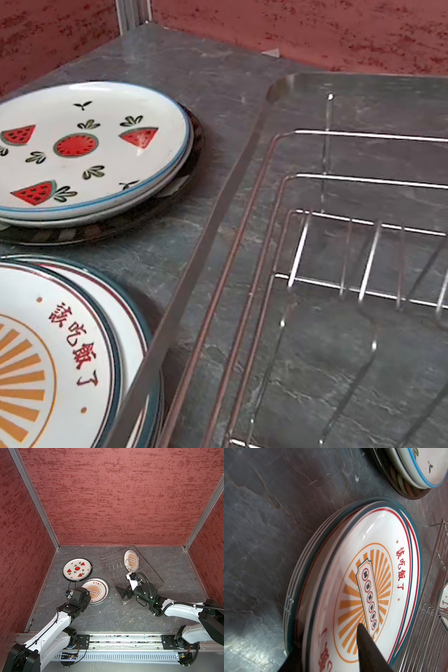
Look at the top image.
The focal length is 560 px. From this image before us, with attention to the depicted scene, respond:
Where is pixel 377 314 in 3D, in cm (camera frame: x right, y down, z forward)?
(8.8, 5.0, 36.7)

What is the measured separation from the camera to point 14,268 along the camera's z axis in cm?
35.1

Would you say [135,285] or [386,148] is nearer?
[135,285]

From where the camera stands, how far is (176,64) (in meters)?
0.65

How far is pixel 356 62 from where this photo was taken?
0.63 meters

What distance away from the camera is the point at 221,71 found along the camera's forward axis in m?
0.63

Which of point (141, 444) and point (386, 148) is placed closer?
point (141, 444)

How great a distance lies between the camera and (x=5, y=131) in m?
0.49

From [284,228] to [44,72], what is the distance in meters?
0.46

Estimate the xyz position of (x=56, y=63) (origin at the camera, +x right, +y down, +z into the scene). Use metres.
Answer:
(-0.230, -0.206, 0.732)

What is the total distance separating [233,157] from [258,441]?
25.4 centimetres

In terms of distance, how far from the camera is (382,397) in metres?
0.32

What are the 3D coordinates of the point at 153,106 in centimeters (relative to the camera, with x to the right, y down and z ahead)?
(-6.7, -10.1, 50.7)

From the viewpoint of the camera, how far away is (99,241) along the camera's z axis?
42.3 centimetres

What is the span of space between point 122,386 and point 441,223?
25.3 centimetres

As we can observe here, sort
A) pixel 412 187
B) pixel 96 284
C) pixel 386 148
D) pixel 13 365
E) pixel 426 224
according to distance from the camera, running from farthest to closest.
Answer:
pixel 386 148, pixel 412 187, pixel 426 224, pixel 96 284, pixel 13 365

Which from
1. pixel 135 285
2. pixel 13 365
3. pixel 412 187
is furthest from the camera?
pixel 412 187

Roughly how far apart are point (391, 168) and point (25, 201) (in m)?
0.29

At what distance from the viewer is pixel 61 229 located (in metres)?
0.40

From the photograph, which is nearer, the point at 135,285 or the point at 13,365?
the point at 13,365

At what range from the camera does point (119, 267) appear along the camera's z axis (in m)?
0.40

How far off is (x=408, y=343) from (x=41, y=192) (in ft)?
0.87

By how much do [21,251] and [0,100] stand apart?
0.973ft
